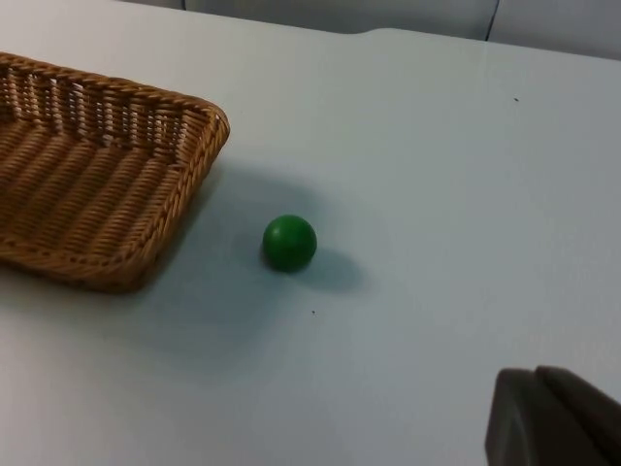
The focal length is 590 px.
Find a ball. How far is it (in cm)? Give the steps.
Location: (289, 241)
Endpoints: (289, 215), (289, 272)
Span in pixels = 272 − 215 = 57 px
True span ≈ 4.7 cm
Distance from the camera = focal length × true span ÷ span in pixels = 590 × 4.7 ÷ 57 = 48.6 cm
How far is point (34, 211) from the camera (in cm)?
51.3
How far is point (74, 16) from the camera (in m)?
0.739
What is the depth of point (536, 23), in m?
0.744
